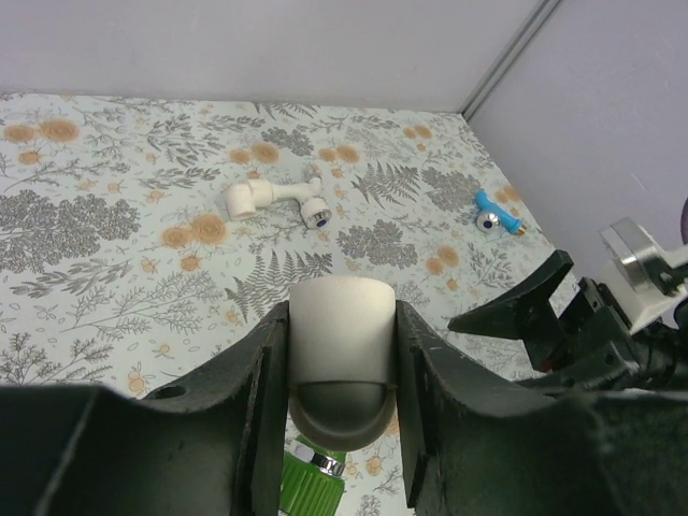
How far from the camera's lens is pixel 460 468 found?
62mm

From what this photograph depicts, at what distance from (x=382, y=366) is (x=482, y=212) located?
0.680m

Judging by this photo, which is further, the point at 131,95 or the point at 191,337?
the point at 131,95

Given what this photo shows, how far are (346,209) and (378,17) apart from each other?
0.314 meters

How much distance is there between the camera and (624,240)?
28.8 cm

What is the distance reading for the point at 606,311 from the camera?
0.313 metres

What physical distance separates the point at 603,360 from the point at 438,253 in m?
0.389

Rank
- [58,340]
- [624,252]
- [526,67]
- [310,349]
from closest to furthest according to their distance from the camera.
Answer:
[310,349] < [624,252] < [58,340] < [526,67]

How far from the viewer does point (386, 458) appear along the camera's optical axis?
0.457 m

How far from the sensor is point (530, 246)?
77.7 cm

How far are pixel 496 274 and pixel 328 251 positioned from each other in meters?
0.296

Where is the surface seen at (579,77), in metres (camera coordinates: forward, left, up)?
(0.773, -0.426, 0.336)

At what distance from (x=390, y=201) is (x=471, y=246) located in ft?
0.515

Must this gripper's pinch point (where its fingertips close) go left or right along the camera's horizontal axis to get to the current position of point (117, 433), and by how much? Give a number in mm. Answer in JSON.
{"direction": "left", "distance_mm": 20}

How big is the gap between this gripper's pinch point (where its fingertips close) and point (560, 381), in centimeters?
22.8

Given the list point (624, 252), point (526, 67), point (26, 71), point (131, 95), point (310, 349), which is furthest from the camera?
point (526, 67)

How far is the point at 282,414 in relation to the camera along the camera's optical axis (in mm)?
113

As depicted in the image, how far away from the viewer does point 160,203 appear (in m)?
0.518

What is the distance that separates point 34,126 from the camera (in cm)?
50.6

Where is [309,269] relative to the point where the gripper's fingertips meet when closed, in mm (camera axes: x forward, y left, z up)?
(404, 52, 6)

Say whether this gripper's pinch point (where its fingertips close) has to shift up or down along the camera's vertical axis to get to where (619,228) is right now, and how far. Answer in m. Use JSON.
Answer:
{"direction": "up", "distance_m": 0.041}

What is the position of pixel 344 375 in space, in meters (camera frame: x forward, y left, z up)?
(0.117, 0.002, -0.032)

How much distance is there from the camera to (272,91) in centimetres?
69.9

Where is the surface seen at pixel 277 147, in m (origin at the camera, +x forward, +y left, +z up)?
(0.653, 0.113, 0.173)

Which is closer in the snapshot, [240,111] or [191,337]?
[191,337]

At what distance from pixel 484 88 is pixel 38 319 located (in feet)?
2.962

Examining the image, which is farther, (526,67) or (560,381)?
(526,67)
